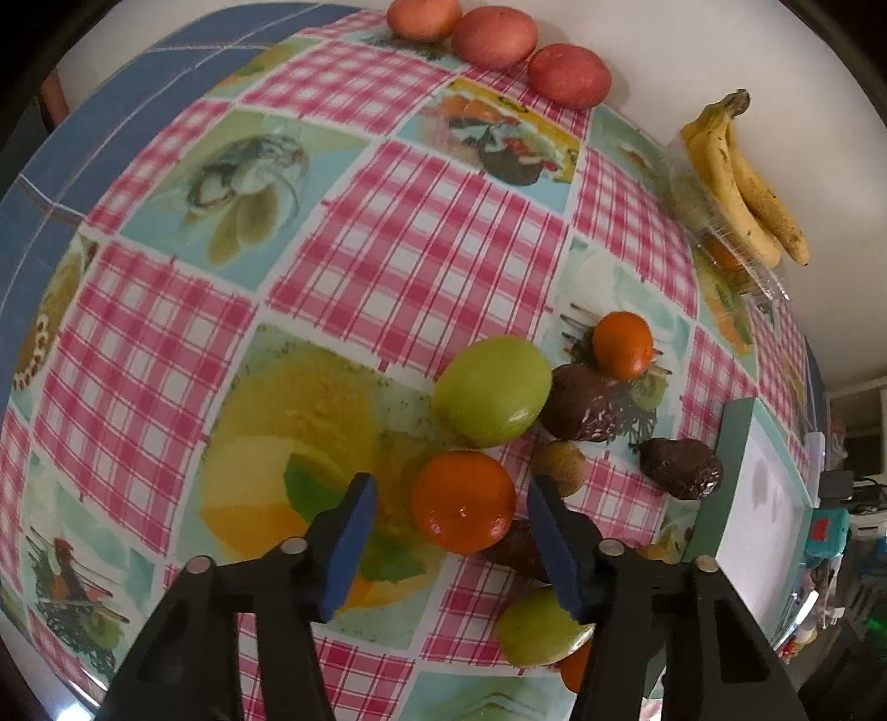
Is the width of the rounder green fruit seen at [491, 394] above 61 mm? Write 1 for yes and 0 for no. 0
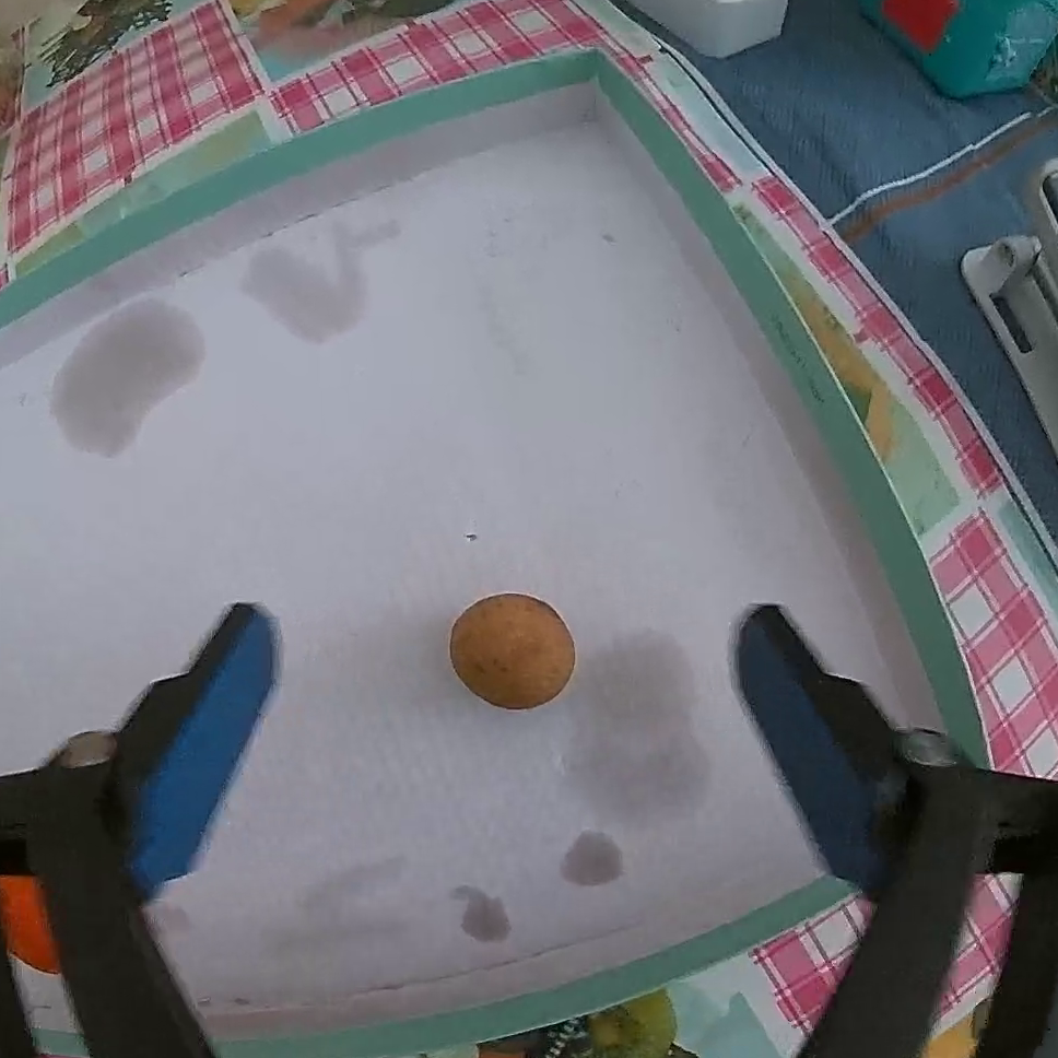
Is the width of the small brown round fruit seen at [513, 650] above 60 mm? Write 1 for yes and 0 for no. 0
